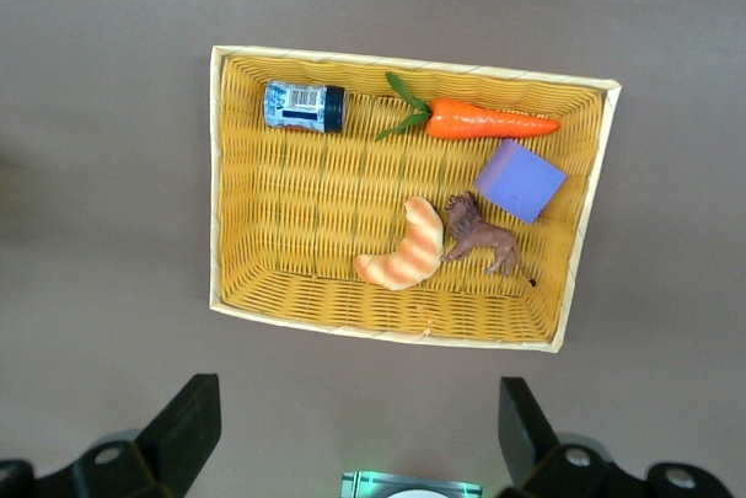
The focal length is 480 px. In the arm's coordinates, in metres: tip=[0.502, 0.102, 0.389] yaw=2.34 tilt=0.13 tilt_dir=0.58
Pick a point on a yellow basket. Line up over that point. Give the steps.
Yellow basket: at (307, 201)
Going straight down, the gripper lands at: (391, 184)
Error right in the image ≈ -0.095 m
Error up in the image ≈ -0.018 m
Image right, in the arm's axes = (cos(yaw), sin(yaw)) = (cos(2.34), sin(2.34)) = (-0.696, 0.718)
Image up, in the arm's axes = (-sin(yaw), cos(yaw)) = (-0.718, -0.696)
Move = error right * image right + error up * image up = -0.095 * (-0.696, 0.718) + (-0.018) * (-0.718, -0.696) = (0.079, -0.056) m
Target = tip + move = (0.502, 0.102) + (0.079, -0.056) = (0.581, 0.046) m
Length of the move = sqrt(0.079^2 + (-0.056)^2) = 0.097 m
Lined up before moving (within 0.02 m)? 0.097 >= 0.02, so no
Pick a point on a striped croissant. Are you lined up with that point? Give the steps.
Striped croissant: at (397, 271)
Going straight down, the gripper lands at: (391, 184)
Error right in the image ≈ 0.006 m
Error up in the image ≈ -0.090 m
Image right, in the arm's axes = (cos(yaw), sin(yaw)) = (cos(2.34), sin(2.34)) = (-0.696, 0.718)
Image up, in the arm's axes = (-sin(yaw), cos(yaw)) = (-0.718, -0.696)
Move = error right * image right + error up * image up = 0.006 * (-0.696, 0.718) + (-0.090) * (-0.718, -0.696) = (0.060, 0.067) m
Target = tip + move = (0.502, 0.102) + (0.060, 0.067) = (0.562, 0.169) m
Length of the move = sqrt(0.060^2 + 0.067^2) = 0.090 m
Lined up (within 0.02 m)? 0.090 >= 0.02, so no
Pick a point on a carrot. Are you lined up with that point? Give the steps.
Carrot: at (455, 119)
Going straight down, the gripper lands at: (391, 184)
Error right in the image ≈ 0.066 m
Error up in the image ≈ 0.072 m
Image right, in the arm's axes = (cos(yaw), sin(yaw)) = (cos(2.34), sin(2.34)) = (-0.696, 0.718)
Image up, in the arm's axes = (-sin(yaw), cos(yaw)) = (-0.718, -0.696)
Move = error right * image right + error up * image up = 0.066 * (-0.696, 0.718) + 0.072 * (-0.718, -0.696) = (-0.098, -0.003) m
Target = tip + move = (0.502, 0.102) + (-0.098, -0.003) = (0.404, 0.099) m
Length of the move = sqrt((-0.098)^2 + (-0.003)^2) = 0.098 m
Lined up (within 0.02 m)? 0.098 >= 0.02, so no
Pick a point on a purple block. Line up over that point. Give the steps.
Purple block: at (518, 181)
Going straight down, the gripper lands at: (391, 184)
Error right in the image ≈ 0.126 m
Error up in the image ≈ 0.014 m
Image right, in the arm's axes = (cos(yaw), sin(yaw)) = (cos(2.34), sin(2.34)) = (-0.696, 0.718)
Image up, in the arm's axes = (-sin(yaw), cos(yaw)) = (-0.718, -0.696)
Move = error right * image right + error up * image up = 0.126 * (-0.696, 0.718) + 0.014 * (-0.718, -0.696) = (-0.098, 0.081) m
Target = tip + move = (0.502, 0.102) + (-0.098, 0.081) = (0.404, 0.183) m
Length of the move = sqrt((-0.098)^2 + 0.081^2) = 0.127 m
Lined up before moving (within 0.02 m)? 0.127 >= 0.02, so no
